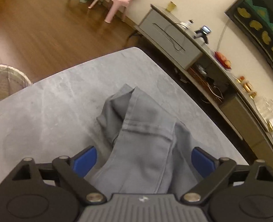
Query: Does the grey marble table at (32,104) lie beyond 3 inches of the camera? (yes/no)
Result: yes
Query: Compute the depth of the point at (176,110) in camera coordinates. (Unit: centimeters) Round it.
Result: 38 centimeters
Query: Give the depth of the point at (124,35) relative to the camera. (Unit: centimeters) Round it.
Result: 149 centimeters
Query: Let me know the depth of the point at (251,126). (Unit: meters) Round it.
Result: 1.24 meters
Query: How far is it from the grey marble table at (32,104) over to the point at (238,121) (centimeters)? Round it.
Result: 154 centimeters
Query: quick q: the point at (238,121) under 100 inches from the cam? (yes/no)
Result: yes
